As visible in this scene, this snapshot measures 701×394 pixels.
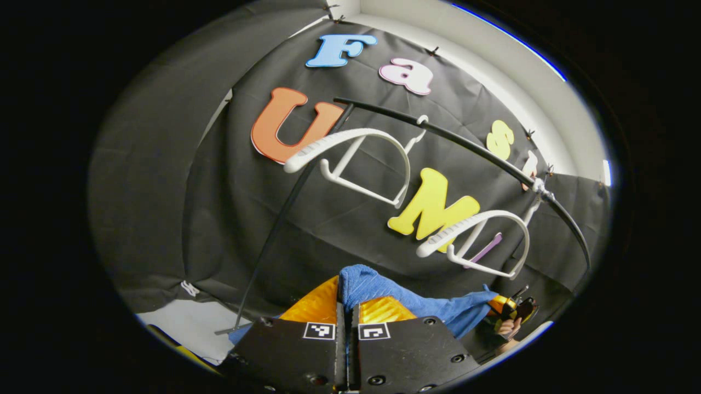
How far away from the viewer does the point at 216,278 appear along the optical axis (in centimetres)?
65.4

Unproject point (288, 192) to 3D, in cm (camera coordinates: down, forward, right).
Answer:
(-2.8, 51.9, -18.8)

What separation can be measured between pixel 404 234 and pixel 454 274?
38.4 cm

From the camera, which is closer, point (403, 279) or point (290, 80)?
point (290, 80)

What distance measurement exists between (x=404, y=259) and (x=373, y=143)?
47.1 cm

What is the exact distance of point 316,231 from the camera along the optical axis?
1.801 feet

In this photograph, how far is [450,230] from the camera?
123mm

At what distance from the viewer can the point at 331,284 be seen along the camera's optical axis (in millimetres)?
119

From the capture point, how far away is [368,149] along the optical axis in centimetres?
51.6

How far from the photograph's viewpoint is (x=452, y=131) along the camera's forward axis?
52.2cm

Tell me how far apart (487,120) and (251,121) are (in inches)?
37.11

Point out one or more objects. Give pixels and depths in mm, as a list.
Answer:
- black rail (465, 145): 209 mm
- soft blue garment (393, 289): 115 mm

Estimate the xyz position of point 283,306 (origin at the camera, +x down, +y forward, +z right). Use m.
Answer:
(0.584, 0.667, -0.321)

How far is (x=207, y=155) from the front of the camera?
0.47 m

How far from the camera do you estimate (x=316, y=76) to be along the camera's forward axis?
45.7cm

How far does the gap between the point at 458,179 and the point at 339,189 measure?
433mm

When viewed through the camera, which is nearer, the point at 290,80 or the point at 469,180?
the point at 290,80
